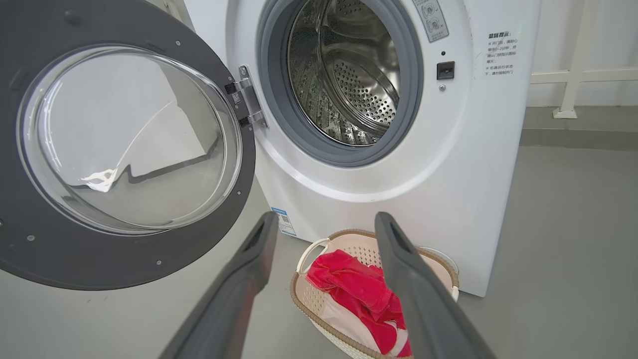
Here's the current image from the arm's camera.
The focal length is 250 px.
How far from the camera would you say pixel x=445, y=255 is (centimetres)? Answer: 46.0 centimetres.
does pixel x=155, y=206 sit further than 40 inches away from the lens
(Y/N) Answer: N.
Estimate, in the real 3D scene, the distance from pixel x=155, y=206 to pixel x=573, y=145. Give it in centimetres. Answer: 126.0 centimetres.
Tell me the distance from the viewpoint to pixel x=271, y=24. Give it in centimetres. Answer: 42.4 centimetres.
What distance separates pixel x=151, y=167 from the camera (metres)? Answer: 0.431 metres.
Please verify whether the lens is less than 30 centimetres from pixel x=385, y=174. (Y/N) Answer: N.
